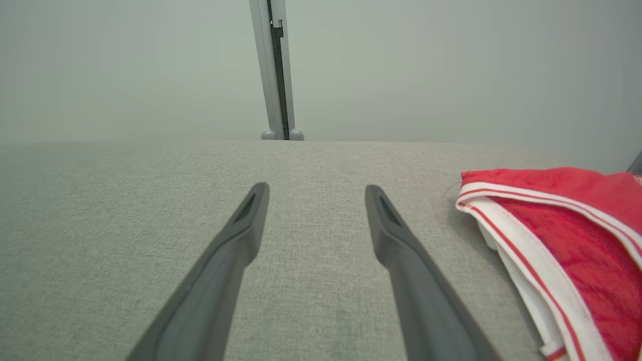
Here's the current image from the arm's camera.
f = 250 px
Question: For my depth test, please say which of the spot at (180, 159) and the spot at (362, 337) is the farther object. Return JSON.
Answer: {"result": "spot at (180, 159)"}

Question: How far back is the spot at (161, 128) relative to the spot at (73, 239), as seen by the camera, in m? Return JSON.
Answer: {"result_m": 0.479}

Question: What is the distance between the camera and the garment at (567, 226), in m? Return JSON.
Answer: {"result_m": 0.164}

